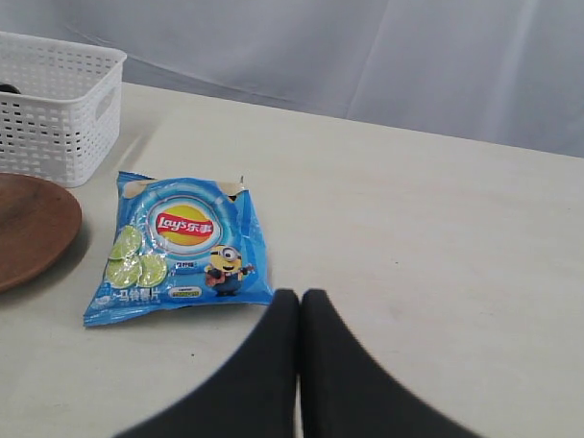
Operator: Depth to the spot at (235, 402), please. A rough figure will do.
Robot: 68 millimeters
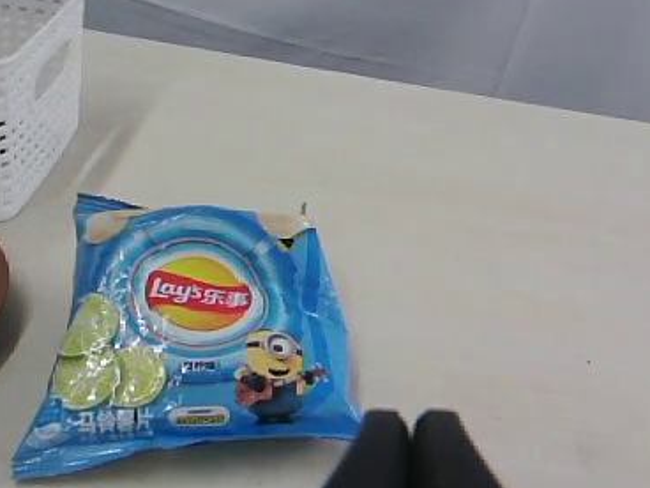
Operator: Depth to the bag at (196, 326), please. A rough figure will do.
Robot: 357 millimeters
